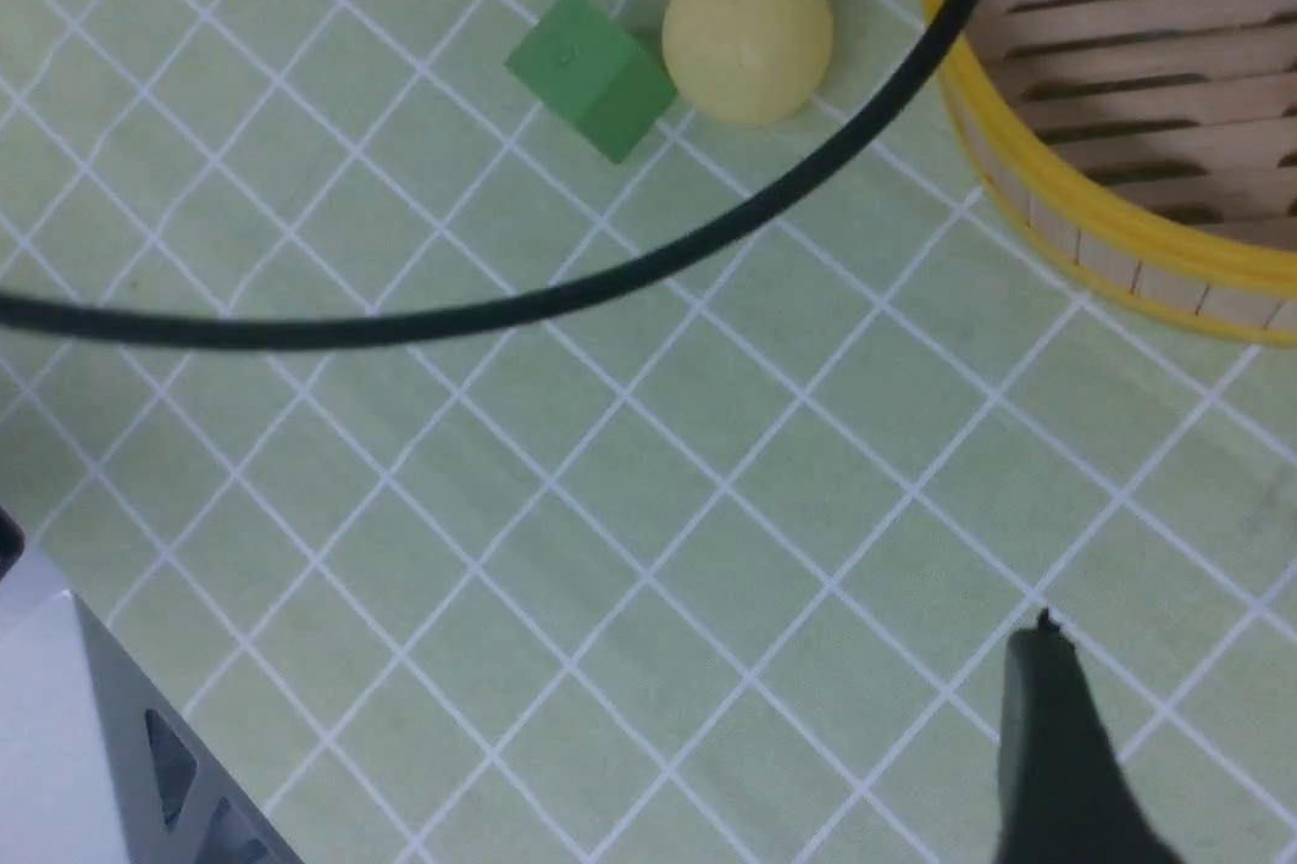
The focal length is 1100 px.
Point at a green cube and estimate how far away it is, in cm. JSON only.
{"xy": [578, 60], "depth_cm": 35.8}
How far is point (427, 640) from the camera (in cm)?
37.9
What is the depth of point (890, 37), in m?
0.369
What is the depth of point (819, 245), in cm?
36.5
